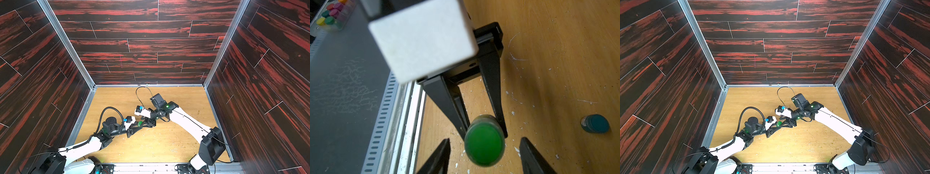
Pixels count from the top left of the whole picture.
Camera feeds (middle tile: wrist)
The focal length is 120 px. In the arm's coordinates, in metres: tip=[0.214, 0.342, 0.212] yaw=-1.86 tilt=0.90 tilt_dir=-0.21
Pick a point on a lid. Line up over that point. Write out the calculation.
Lid: pixel (484, 145)
Going straight down, the gripper lands at: (482, 144)
Gap right in the picture ≈ 0.002 m
Gap up in the picture ≈ 0.001 m
Picture right, in the arm's axes = (cos(yaw), sin(yaw)) = (cos(-1.86), sin(-1.86)) = (-0.285, -0.958)
Picture up, in the arm's axes = (-sin(yaw), cos(yaw)) = (0.958, -0.285)
Move = gap right × picture right + gap up × picture up = 0.002 × (-0.285, -0.958) + 0.001 × (0.958, -0.285) = (0.000, -0.002) m
Target = tip + move = (0.214, 0.342) + (0.000, -0.002) = (0.214, 0.340) m
Length of the move = √(0.000² + (-0.002)²) = 0.002 m
Lined up to begin with (within 0.02 m)? 0.002 < 0.02, so yes
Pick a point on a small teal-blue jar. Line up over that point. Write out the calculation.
Small teal-blue jar: pixel (595, 124)
Going straight down, the gripper lands at: (482, 144)
Gap right in the picture ≈ 0.205 m
Gap up in the picture ≈ 0.028 m
Picture right, in the arm's axes = (cos(yaw), sin(yaw)) = (cos(-1.86), sin(-1.86)) = (-0.285, -0.958)
Picture up, in the arm's axes = (-sin(yaw), cos(yaw)) = (0.958, -0.285)
Move = gap right × picture right + gap up × picture up = 0.205 × (-0.285, -0.958) + 0.028 × (0.958, -0.285) = (-0.032, -0.204) m
Target = tip + move = (0.214, 0.342) + (-0.032, -0.204) = (0.182, 0.138) m
Length of the move = √((-0.032)² + (-0.204)²) = 0.206 m
Lined up to begin with (within 0.02 m)? 0.206 ≥ 0.02, so no
